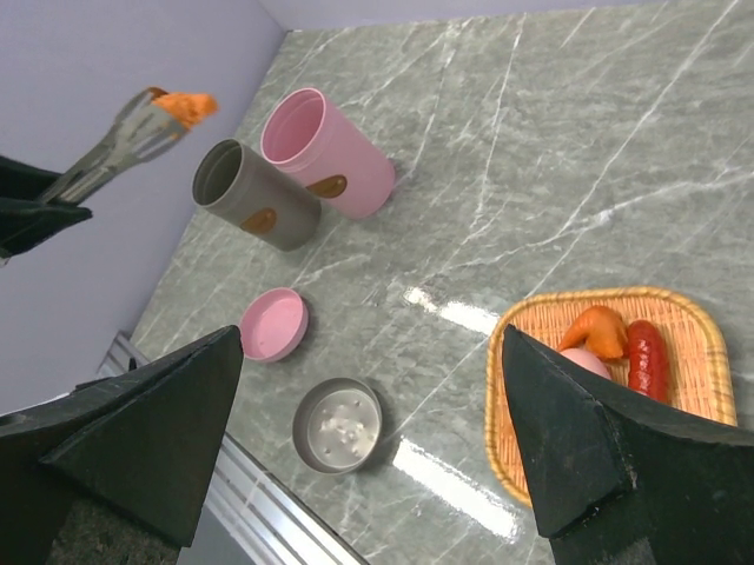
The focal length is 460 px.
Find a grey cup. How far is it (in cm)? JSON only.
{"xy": [242, 188], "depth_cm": 59.3}
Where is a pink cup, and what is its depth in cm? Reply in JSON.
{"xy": [308, 150], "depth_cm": 53.4}
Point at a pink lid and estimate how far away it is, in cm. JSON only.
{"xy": [273, 323], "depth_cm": 67.6}
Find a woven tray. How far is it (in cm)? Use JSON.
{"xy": [700, 376], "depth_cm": 37.4}
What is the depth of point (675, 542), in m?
0.064
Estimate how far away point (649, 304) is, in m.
0.410
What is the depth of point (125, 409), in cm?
8.4
